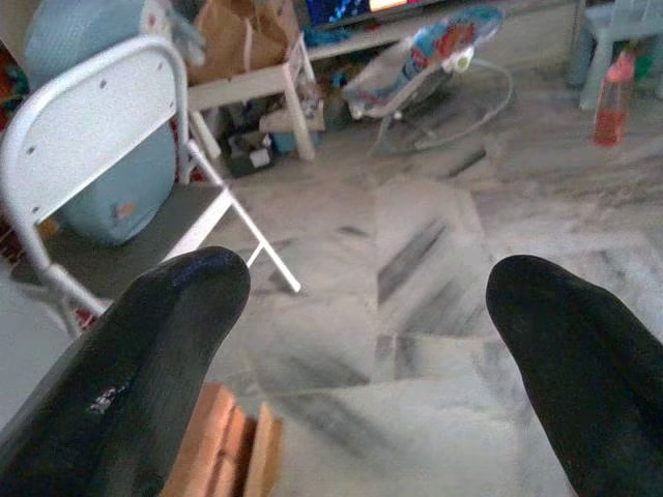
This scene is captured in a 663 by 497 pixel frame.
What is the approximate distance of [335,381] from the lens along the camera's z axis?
37.94 inches

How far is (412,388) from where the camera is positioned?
0.906m

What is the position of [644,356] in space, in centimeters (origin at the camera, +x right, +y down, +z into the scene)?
(4.4, 1.5, 6.0)

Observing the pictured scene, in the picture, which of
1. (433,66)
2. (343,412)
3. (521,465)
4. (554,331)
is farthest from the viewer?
(433,66)

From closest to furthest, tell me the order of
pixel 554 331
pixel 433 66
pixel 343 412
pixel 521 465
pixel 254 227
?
pixel 554 331 → pixel 521 465 → pixel 343 412 → pixel 254 227 → pixel 433 66

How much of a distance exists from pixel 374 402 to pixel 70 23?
859mm

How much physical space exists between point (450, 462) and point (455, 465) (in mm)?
10

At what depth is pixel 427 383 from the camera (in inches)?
35.66

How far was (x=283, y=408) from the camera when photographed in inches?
37.21

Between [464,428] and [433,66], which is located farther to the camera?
[433,66]

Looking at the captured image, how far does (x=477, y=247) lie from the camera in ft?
3.815

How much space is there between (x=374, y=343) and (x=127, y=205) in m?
0.619

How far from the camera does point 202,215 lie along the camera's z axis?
2.966 feet

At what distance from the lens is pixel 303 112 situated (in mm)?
1714

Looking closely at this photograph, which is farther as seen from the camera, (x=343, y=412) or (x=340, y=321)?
(x=340, y=321)

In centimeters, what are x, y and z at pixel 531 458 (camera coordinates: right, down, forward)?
(35.5, 37.7, 75.6)

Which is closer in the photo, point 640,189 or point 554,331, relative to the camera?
point 554,331

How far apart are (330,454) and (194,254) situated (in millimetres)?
867

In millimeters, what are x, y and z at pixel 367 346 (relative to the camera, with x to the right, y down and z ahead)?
(78, 234, 1011)

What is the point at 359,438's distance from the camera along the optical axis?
85.8 centimetres

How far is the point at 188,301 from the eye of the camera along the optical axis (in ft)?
0.245

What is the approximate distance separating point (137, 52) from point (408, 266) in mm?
806

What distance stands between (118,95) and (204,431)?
584 millimetres
